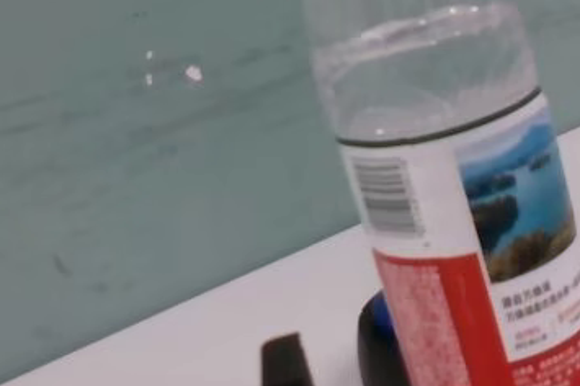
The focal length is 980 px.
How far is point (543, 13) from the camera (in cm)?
65.7
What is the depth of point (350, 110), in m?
0.29
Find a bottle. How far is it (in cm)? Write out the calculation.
Location: (422, 58)
Edge pixels: (330, 124), (533, 61)
Size in the image = √((533 − 330)² + (124 − 61)²) = 213 px
Physical size ≈ 6.2 cm
Distance from the camera = focal length × physical size / size in the image = 980 × 6.2 / 213 = 28.5 cm
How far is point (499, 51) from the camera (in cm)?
27.7
